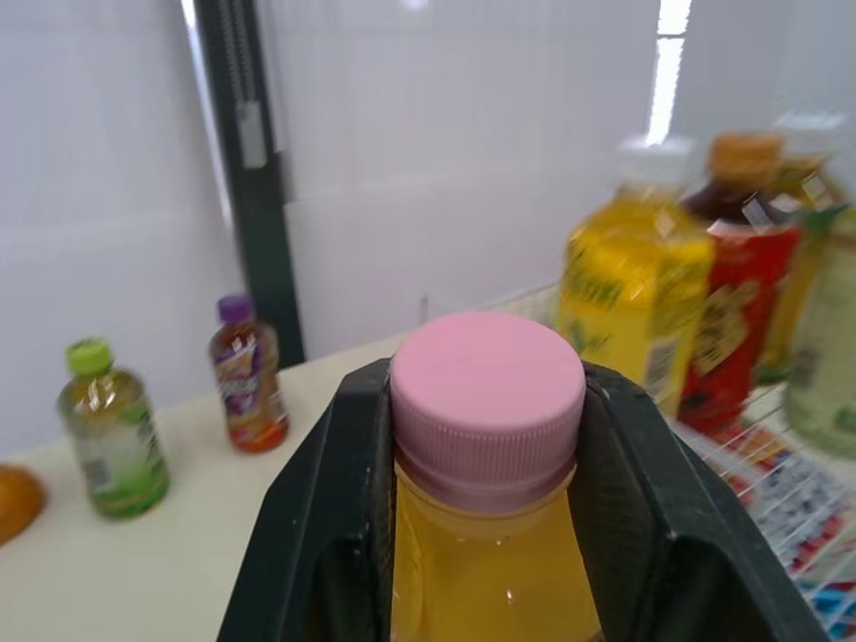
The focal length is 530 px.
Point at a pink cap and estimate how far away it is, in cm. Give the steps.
Pixel: (488, 387)
Opposite edges: (393, 413), (581, 413)
Apparent span = 581 − 393 = 188 px
Physical span ≈ 2.8 cm
Distance from the camera = focal length × physical span / apparent span = 530 × 2.8 / 188 = 7.9 cm
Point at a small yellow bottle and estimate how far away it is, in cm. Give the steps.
Pixel: (639, 257)
Opposite edges: (566, 257), (706, 283)
Apparent span = √((706 − 566)² + (283 − 257)²) = 142 px
Physical span ≈ 6.0 cm
Distance from the camera = focal length × physical span / apparent span = 530 × 6.0 / 142 = 22.4 cm
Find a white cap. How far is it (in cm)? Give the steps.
Pixel: (646, 163)
Opposite edges: (618, 160), (688, 163)
Apparent span = √((688 − 618)² + (163 − 160)²) = 70 px
Physical span ≈ 2.7 cm
Distance from the camera = focal length × physical span / apparent span = 530 × 2.7 / 70 = 20.4 cm
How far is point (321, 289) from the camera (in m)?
0.809
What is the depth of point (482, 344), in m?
0.091
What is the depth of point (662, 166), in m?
0.212
